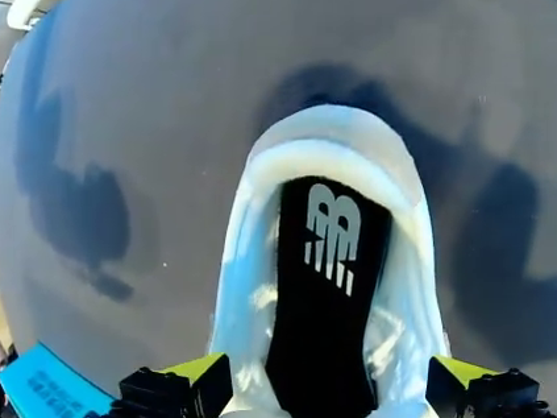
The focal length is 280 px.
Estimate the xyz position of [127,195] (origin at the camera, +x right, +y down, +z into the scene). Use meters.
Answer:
(-0.143, -0.017, 0.235)

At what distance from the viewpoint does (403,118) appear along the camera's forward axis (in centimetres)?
16.7

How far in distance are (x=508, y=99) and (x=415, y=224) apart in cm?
15.7

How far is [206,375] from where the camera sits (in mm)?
82

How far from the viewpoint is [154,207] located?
226mm

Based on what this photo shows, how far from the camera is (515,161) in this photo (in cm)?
14.5

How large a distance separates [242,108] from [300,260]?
0.393 ft

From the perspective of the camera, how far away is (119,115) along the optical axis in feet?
0.761

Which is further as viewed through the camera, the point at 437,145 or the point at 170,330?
the point at 170,330

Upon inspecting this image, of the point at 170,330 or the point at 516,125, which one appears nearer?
the point at 516,125

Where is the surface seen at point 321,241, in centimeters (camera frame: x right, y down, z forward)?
(2.3, 1.7, 14.4)

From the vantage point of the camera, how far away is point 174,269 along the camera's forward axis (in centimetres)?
22.6

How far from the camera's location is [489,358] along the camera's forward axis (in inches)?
6.20

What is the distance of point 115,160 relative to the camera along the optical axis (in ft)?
0.776

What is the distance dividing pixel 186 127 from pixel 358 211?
6.06 inches

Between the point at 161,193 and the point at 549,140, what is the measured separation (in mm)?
317

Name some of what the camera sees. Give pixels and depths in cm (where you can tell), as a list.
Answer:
- white shoe (407, 286)
- black insole (321, 325): 14.2 cm

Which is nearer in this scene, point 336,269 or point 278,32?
point 336,269
